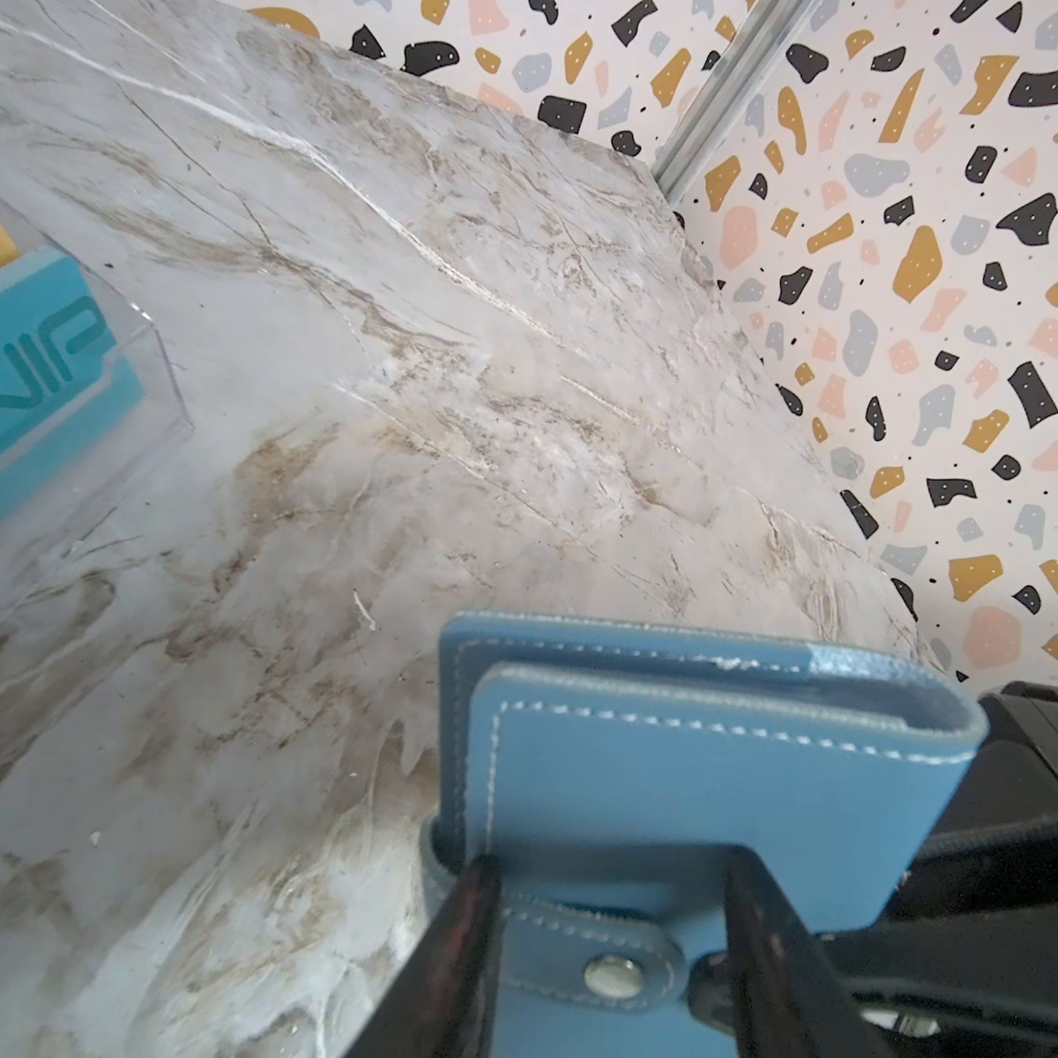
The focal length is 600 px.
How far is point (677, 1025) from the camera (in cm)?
11.6
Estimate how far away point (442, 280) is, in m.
0.386
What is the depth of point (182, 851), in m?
0.193
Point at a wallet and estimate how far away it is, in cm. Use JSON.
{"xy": [637, 747], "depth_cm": 7.9}
